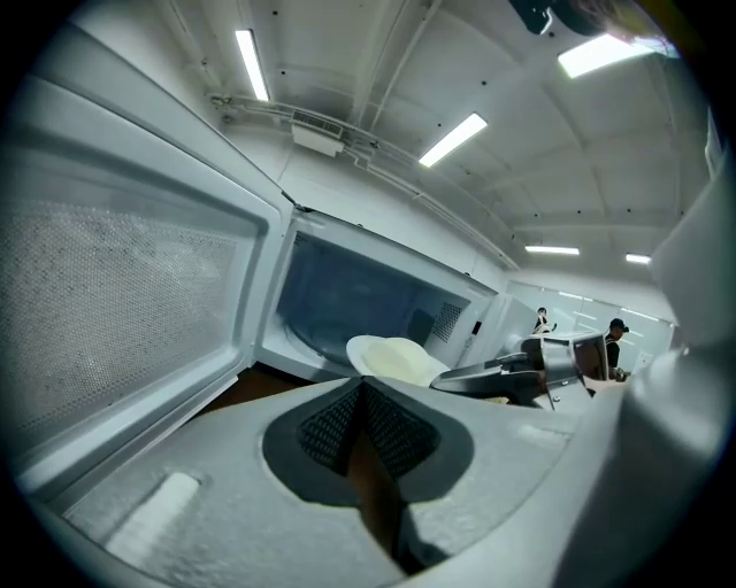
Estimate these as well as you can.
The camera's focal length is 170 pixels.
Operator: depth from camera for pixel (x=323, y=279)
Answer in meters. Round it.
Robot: 0.48 m
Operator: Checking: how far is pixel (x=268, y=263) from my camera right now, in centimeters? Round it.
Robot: 19 cm
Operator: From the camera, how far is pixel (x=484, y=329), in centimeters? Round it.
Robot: 25 cm
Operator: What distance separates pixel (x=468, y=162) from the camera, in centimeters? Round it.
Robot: 261 cm
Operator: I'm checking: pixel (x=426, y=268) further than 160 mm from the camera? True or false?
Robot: True
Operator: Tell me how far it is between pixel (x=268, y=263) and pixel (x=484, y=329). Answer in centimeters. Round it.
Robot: 33 cm
